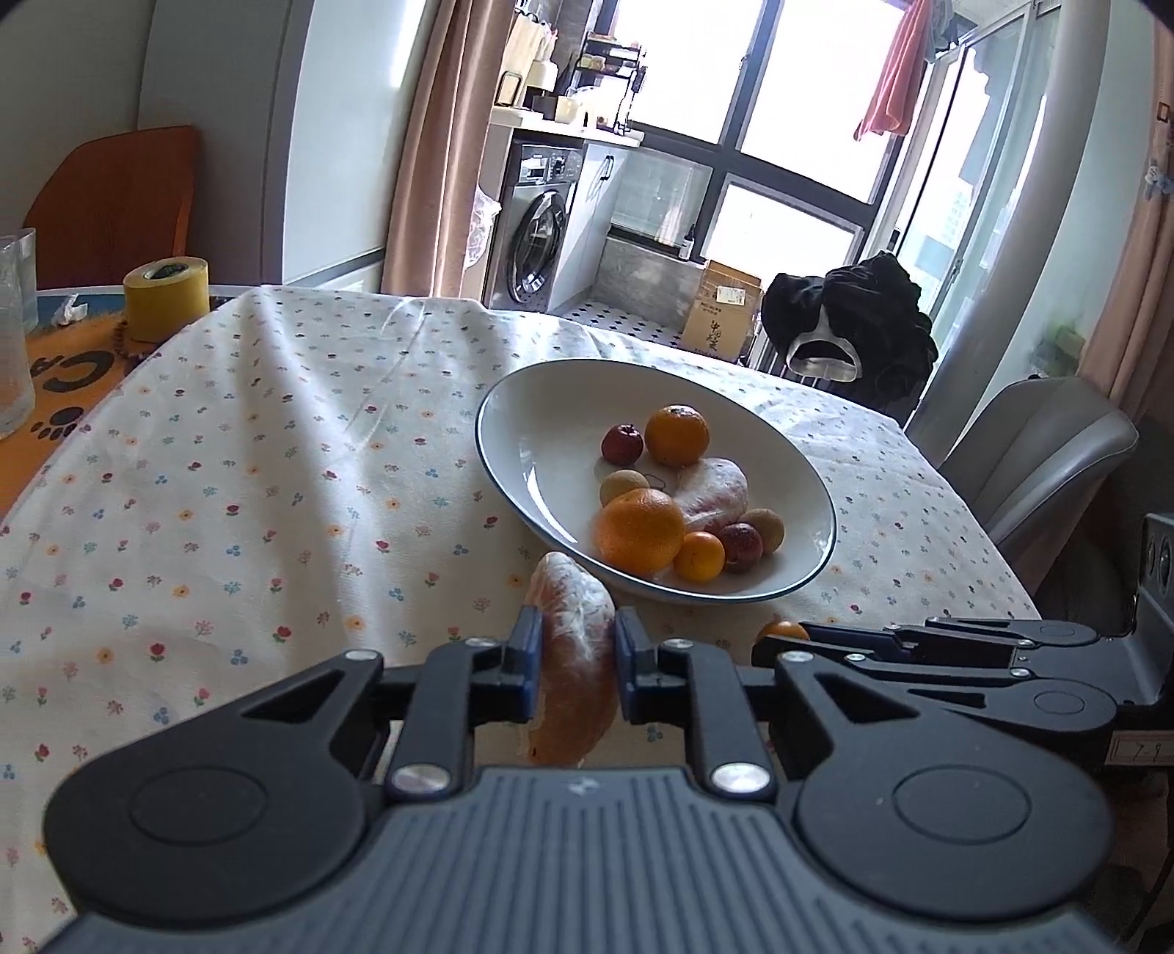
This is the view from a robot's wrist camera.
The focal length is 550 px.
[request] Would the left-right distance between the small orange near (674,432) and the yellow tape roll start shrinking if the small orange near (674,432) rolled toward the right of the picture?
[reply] No
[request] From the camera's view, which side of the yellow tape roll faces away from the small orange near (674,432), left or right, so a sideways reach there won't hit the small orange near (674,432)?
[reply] Left
